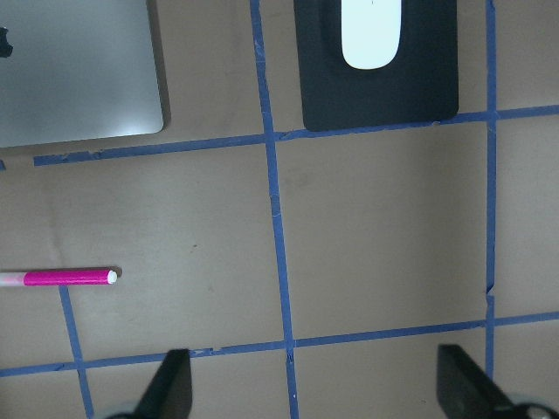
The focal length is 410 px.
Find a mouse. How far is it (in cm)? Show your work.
Pixel: (371, 35)
Endpoints: (341, 34), (400, 34)
Span in the image = 400 - 341 = 59 px
Physical span ≈ 5.9 cm
Depth = focal length × physical span / span in the image = 410 × 5.9 / 59 = 41.0 cm
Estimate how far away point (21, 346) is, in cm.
47.1
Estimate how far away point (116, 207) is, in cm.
44.2
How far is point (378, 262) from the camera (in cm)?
46.2
